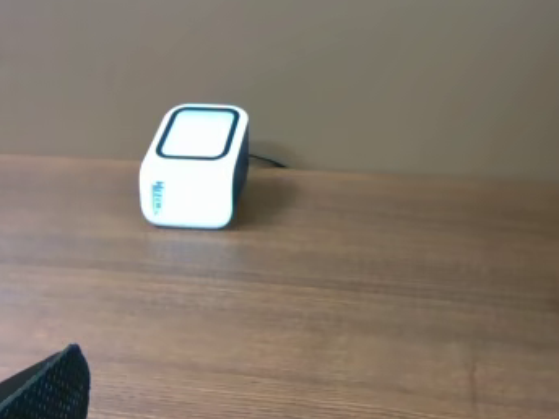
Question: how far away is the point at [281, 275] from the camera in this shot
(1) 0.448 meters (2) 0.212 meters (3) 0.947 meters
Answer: 1

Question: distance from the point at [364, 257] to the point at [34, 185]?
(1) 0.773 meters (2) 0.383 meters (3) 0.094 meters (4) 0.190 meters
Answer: 2

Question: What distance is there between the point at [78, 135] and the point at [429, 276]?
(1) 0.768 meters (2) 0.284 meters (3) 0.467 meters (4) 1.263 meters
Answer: 3

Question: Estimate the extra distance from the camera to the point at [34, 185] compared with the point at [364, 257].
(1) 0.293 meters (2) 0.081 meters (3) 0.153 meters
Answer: 3

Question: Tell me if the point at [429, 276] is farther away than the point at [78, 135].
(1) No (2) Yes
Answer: 1

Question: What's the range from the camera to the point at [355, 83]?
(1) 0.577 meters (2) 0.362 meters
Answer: 1

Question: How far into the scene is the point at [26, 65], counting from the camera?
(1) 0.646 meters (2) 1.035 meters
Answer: 1

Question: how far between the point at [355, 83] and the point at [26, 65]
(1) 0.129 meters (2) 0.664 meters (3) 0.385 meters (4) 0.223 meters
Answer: 3

